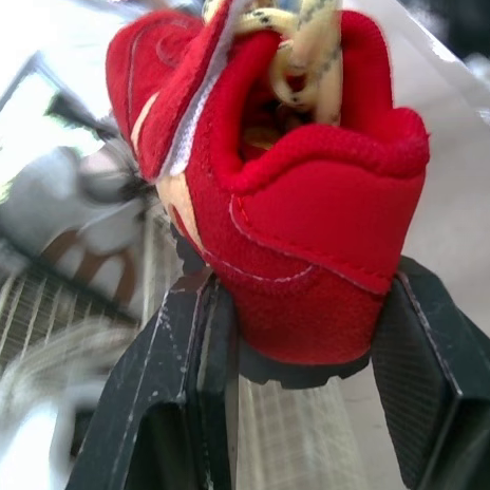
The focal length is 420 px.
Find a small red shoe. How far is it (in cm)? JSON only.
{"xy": [300, 222], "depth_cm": 6.7}
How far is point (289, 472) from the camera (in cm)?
27.5
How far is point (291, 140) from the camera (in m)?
0.064
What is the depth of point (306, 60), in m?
0.069
